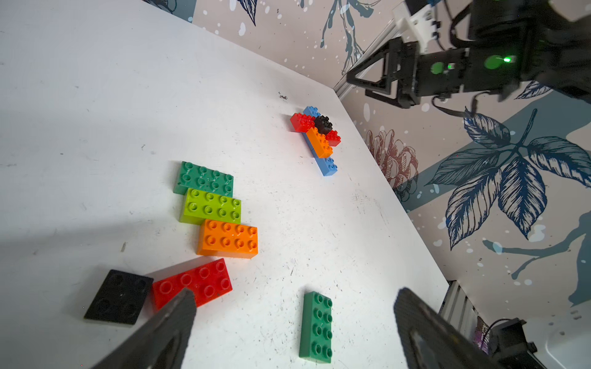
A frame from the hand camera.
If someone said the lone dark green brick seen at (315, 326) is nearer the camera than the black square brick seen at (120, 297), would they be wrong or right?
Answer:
Wrong.
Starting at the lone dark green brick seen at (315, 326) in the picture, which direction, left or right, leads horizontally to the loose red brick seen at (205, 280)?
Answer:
Left.
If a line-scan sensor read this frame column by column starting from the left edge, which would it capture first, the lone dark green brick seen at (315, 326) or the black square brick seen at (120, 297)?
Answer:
The black square brick.
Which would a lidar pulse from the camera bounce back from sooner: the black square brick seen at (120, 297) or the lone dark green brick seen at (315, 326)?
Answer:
The black square brick.
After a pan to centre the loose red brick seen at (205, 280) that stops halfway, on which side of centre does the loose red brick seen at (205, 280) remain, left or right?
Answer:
Left.
